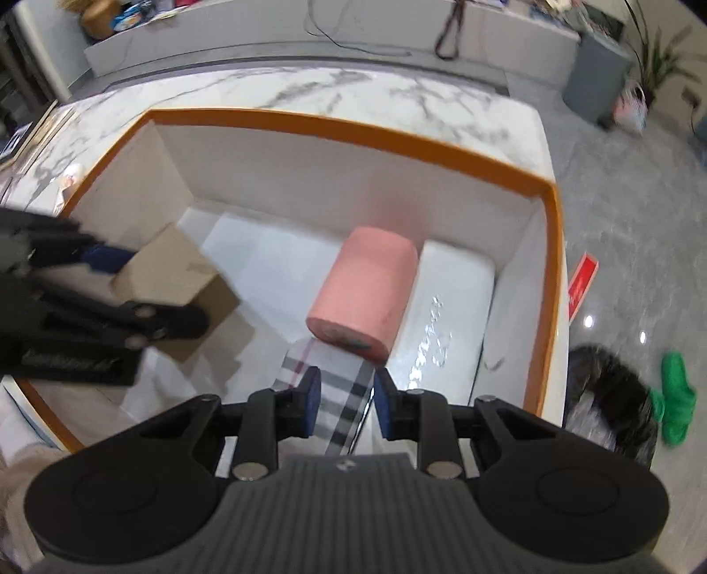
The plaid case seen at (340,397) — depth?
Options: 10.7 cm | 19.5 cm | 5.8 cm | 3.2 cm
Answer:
19.5 cm
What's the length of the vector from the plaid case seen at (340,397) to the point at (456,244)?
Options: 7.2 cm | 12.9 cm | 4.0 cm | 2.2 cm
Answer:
12.9 cm
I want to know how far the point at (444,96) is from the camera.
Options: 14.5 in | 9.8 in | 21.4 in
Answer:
14.5 in
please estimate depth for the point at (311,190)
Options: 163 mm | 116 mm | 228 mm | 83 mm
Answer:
228 mm
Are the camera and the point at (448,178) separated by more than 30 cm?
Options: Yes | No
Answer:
No
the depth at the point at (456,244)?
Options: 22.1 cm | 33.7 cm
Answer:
22.1 cm
